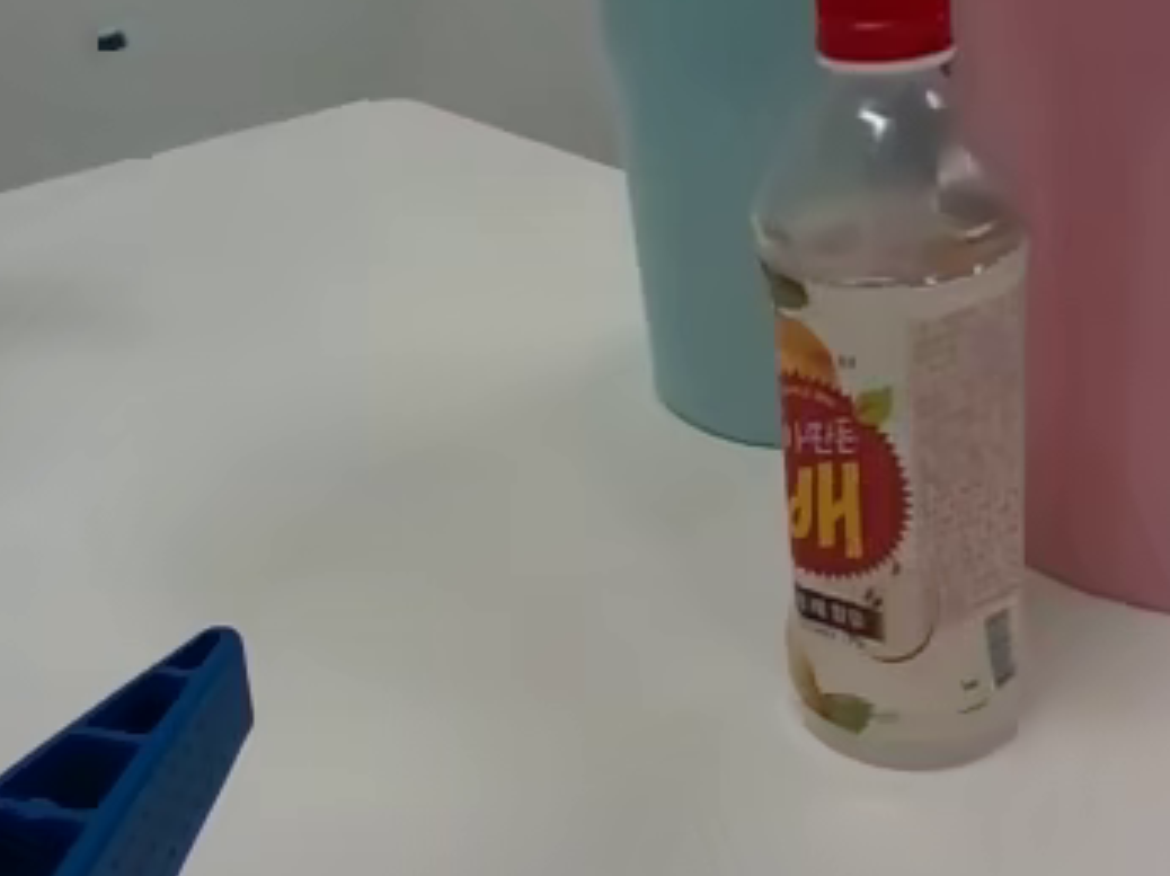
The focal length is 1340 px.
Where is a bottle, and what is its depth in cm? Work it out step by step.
Location: (887, 370)
Edge pixels: (776, 368), (1022, 349)
Size in pixels = √((1022 - 776)² + (368 - 349)²) = 247 px
Physical size ≈ 5.9 cm
Depth = focal length · physical size / size in pixels = 1340 · 5.9 / 247 = 32.0 cm
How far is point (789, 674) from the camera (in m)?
0.365
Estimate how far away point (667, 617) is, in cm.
41.8
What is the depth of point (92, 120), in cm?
143.9
